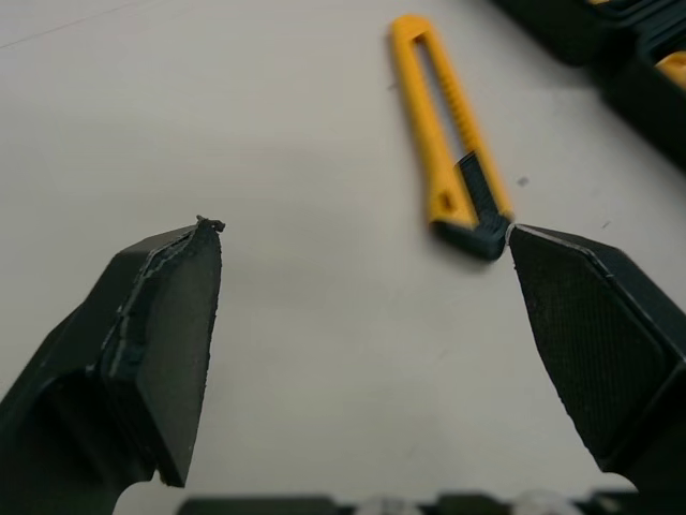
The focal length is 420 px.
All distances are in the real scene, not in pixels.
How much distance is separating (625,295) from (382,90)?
7.37 inches

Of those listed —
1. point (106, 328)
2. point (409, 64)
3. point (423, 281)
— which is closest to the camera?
point (106, 328)

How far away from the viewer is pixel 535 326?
0.090 m

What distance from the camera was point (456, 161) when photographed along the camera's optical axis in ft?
0.651

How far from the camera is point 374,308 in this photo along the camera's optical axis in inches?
6.15

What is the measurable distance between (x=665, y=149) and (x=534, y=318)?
180mm

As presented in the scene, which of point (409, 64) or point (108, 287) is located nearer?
point (108, 287)

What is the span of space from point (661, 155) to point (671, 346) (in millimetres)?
201

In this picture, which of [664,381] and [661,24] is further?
[661,24]

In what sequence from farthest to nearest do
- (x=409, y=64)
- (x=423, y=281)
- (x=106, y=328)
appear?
(x=409, y=64)
(x=423, y=281)
(x=106, y=328)

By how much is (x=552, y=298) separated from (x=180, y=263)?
2.73 inches

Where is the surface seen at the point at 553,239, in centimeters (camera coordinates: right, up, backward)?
(4.1, 0.3, -8.1)

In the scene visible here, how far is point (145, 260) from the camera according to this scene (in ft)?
0.222

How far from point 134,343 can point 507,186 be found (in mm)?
180

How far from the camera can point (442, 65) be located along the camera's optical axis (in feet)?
0.746

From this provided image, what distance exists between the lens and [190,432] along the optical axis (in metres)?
0.072

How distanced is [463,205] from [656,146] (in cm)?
11.6

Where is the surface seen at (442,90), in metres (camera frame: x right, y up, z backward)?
(0.052, 0.088, -0.223)

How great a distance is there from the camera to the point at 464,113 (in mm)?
207

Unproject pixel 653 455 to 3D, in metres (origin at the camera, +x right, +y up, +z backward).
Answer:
(0.045, -0.029, -0.061)

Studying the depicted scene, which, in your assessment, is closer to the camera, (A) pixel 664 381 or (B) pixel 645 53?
(A) pixel 664 381

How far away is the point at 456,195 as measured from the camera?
182 millimetres

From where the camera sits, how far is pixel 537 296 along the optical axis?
0.088 meters
